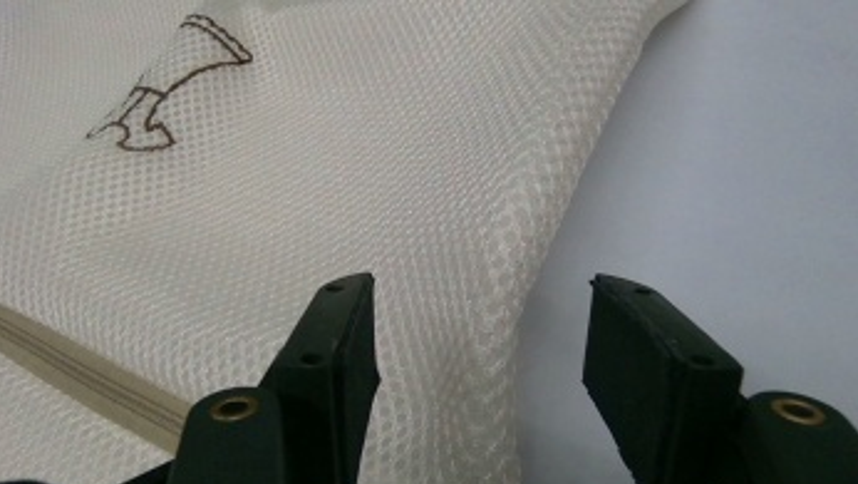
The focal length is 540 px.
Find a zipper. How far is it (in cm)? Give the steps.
Location: (45, 356)
Opposite edges: (34, 373), (56, 331)
Size in pixels = sqrt((56 - 34)^2 + (373 - 331)^2) = 47 px
Physical size: about 1.5 cm
Depth = focal length * physical size / size in pixels = 540 * 1.5 / 47 = 17.2 cm
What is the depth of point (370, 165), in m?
0.202
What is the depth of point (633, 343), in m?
0.085
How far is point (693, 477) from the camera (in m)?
0.076
